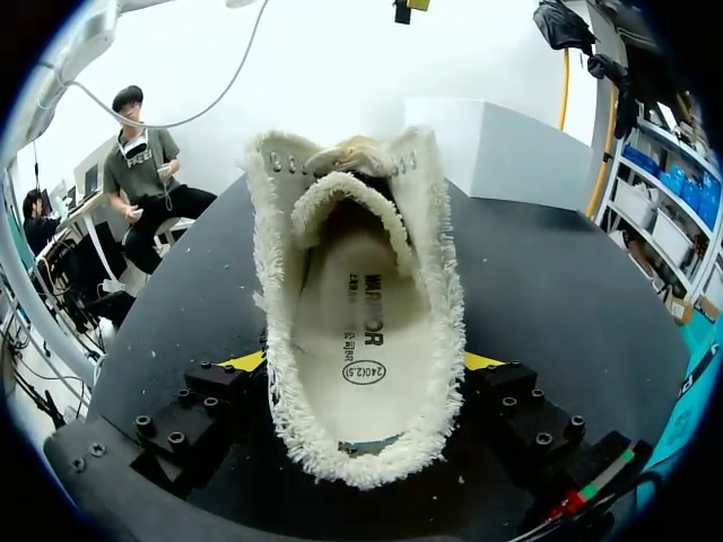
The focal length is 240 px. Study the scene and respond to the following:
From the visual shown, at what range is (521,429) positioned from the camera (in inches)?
1.71

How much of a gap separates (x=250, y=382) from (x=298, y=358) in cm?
2.3

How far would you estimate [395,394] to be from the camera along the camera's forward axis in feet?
0.255

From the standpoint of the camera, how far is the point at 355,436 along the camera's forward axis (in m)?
0.063

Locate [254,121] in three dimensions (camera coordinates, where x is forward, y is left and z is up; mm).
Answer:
(1196, 695, 939)

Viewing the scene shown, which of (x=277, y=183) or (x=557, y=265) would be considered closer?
(x=277, y=183)

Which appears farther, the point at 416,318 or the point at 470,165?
the point at 470,165

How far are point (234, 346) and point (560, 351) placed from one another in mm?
208

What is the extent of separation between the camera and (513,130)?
0.237 m

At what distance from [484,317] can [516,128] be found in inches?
10.87

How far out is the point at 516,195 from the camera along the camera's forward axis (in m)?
0.304

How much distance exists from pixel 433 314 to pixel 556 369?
4.24 inches

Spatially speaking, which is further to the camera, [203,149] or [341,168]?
[203,149]

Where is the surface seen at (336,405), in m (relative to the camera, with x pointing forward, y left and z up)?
(0.074, 0.010, -0.049)

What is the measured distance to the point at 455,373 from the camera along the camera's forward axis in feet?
0.233

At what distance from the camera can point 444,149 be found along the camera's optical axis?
0.357m

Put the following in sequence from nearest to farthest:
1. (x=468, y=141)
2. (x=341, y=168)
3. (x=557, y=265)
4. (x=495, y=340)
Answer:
1. (x=495, y=340)
2. (x=341, y=168)
3. (x=557, y=265)
4. (x=468, y=141)

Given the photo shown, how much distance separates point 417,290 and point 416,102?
51.7cm

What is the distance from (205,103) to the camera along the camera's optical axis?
1.017 meters

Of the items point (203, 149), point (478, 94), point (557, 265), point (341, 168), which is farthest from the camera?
point (203, 149)

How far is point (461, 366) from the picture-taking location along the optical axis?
0.073 metres

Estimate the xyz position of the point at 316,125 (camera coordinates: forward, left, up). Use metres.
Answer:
(1.278, 0.291, 0.888)

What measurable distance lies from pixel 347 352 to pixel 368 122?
151.7 centimetres
